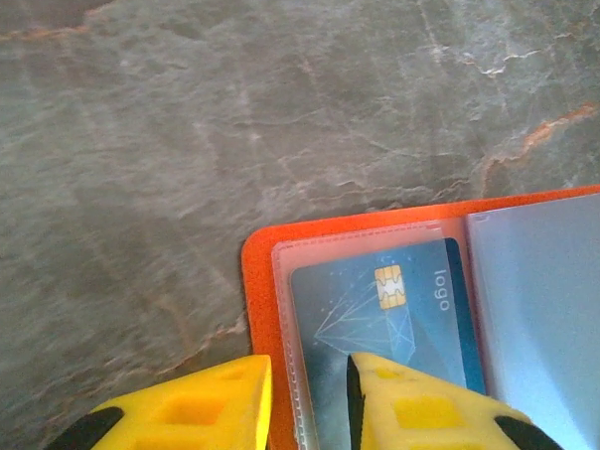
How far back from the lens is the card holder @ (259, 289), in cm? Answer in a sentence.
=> The card holder @ (259, 289) lies at roughly 9.7 cm from the camera.
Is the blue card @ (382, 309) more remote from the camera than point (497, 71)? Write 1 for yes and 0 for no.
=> 0
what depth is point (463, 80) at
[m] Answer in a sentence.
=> Point (463, 80) appears at a camera distance of 0.135 m.
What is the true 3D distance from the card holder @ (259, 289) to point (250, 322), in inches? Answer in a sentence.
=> Measured point to point, the card holder @ (259, 289) and point (250, 322) are 0.3 in apart.
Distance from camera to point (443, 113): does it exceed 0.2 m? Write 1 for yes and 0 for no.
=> 0
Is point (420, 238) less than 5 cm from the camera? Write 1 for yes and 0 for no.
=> 0
